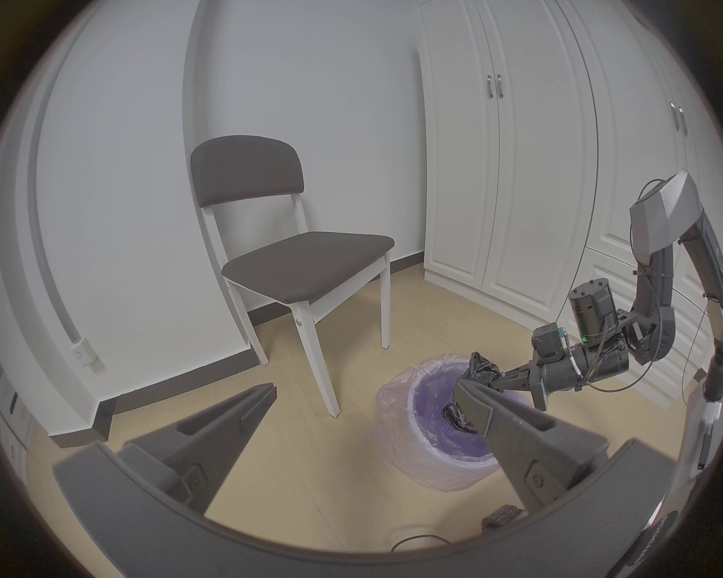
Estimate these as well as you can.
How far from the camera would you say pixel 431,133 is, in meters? ~0.807m
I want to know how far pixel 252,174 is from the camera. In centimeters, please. ~49.2cm
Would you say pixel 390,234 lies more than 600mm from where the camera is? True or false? true
